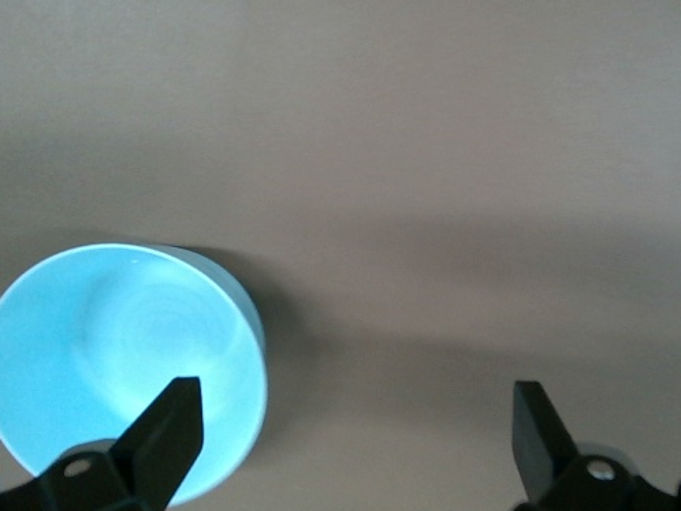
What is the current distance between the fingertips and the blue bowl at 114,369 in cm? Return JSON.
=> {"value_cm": 16.5}
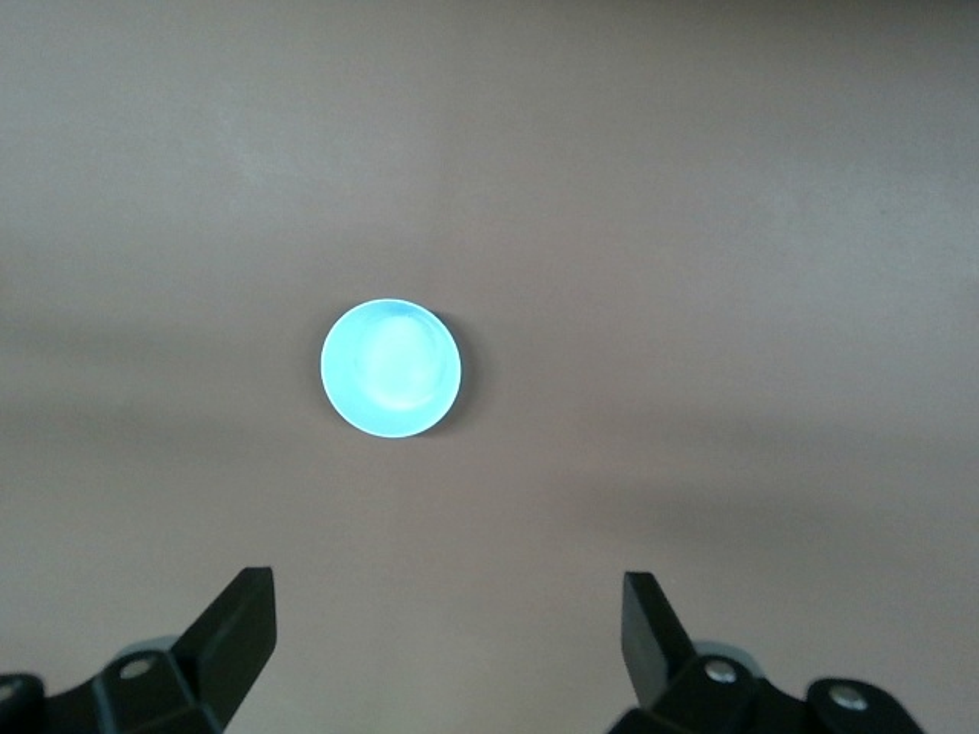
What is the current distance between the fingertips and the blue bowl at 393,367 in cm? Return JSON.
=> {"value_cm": 39.0}
